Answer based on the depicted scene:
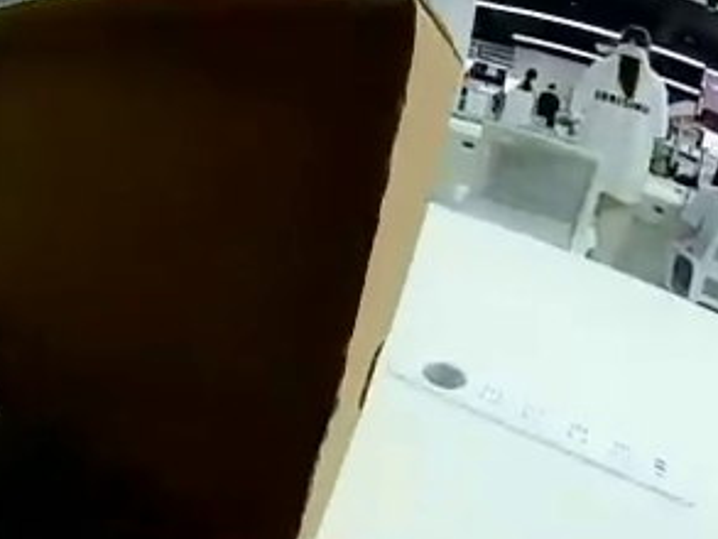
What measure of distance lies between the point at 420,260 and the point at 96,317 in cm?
57.0

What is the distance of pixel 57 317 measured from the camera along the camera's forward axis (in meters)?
0.174

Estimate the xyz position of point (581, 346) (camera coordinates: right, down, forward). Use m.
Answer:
(0.258, 0.083, 0.553)

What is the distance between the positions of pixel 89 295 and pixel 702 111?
11.270ft

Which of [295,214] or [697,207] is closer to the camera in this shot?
[295,214]

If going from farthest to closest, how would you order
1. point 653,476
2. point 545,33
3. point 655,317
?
point 545,33, point 655,317, point 653,476

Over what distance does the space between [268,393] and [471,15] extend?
6.193m

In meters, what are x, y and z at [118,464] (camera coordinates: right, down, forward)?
(-0.089, 0.073, 0.169)

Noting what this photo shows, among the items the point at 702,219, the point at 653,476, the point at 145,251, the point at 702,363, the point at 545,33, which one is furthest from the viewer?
the point at 545,33

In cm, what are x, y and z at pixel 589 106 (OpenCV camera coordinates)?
(120.9, -84.7, 241.1)

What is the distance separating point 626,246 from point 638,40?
1.103 m

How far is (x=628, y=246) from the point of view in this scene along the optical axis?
8.452 ft

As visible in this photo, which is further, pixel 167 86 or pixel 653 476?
pixel 653 476

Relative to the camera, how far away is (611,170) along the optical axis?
2355 millimetres

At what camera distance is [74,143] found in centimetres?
16.1

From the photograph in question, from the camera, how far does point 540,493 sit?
1.057ft

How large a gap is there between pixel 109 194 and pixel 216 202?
0.047m

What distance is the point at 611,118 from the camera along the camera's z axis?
7.591ft

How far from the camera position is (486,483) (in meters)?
0.324

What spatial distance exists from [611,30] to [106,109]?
663.3 cm

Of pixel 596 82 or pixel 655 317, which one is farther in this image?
pixel 596 82

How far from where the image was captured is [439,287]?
0.632m

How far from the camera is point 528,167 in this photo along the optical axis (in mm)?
1736
